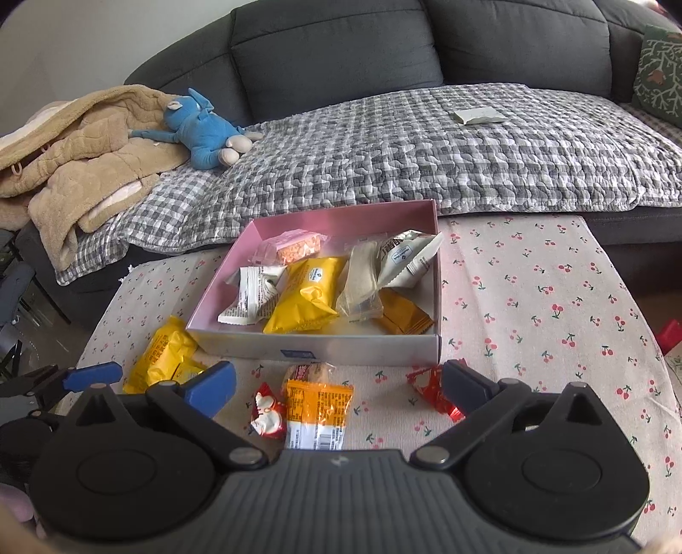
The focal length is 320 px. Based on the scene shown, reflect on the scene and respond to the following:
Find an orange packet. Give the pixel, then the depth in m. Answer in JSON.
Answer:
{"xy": [318, 407], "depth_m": 0.222}

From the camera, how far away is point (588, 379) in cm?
20.4

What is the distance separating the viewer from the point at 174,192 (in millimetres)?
600

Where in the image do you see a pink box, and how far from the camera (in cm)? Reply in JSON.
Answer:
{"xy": [358, 343], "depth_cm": 25.6}

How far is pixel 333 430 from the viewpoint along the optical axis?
0.22 meters

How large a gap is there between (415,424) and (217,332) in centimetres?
20.1

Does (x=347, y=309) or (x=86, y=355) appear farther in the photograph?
(x=86, y=355)

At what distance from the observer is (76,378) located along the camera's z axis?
0.592 feet

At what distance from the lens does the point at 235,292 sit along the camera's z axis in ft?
1.28

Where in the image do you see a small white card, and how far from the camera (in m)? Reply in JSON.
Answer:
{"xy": [480, 115], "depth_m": 0.438}

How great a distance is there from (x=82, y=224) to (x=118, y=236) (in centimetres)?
20.5

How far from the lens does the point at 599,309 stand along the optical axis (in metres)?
0.24

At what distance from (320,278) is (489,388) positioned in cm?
23.5

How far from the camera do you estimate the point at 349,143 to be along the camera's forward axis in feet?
1.65

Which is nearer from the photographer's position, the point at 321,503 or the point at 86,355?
the point at 321,503

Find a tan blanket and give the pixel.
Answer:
[73, 149]

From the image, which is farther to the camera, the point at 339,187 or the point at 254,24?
the point at 254,24

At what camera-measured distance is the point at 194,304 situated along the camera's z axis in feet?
1.35

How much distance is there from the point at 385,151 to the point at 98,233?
69.8 centimetres

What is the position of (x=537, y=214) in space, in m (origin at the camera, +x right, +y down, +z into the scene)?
(0.272, -0.103, 0.365)

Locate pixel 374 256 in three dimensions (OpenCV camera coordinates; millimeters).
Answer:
(37, -34, 322)
